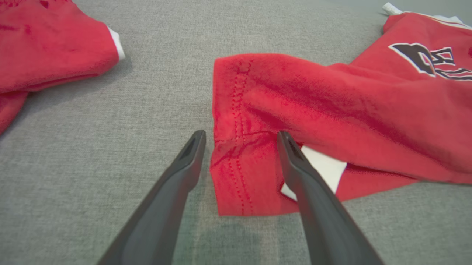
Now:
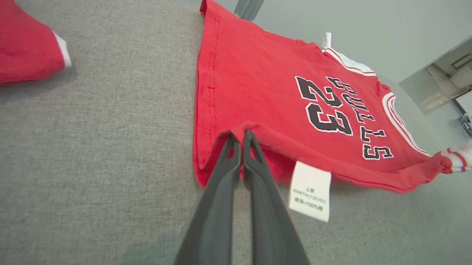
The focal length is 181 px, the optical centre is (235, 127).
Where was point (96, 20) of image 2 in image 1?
[149, 16]
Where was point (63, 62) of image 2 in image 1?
[117, 54]
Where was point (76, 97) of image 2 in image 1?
[132, 88]
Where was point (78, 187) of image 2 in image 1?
[133, 179]
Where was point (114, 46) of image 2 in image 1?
[165, 37]
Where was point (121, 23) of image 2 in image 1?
[171, 16]
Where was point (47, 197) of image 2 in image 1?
[104, 188]
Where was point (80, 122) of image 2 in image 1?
[135, 112]
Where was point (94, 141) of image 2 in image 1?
[149, 131]
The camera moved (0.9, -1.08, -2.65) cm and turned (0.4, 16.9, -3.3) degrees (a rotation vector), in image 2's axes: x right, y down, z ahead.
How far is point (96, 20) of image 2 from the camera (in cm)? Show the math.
Same point in image 1: (149, 16)
Lens distortion: too large to triangulate
Depth: about 17.8 cm
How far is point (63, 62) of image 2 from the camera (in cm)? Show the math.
Same point in image 1: (117, 54)
Lens distortion: too large to triangulate
Depth: about 12.2 cm
